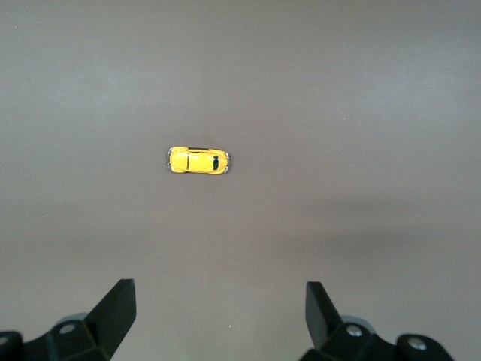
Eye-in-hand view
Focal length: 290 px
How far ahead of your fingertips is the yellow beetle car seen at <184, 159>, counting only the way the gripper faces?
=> Roughly 14.2 in.
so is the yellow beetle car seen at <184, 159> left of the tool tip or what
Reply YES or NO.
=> YES
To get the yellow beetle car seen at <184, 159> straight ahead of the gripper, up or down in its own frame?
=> Up.
